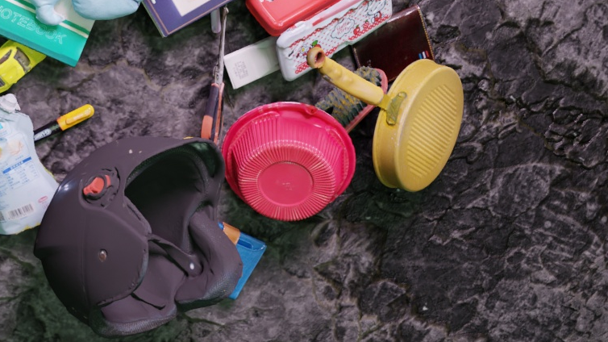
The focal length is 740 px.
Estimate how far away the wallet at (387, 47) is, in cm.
111.1
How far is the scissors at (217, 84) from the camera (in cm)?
100.3
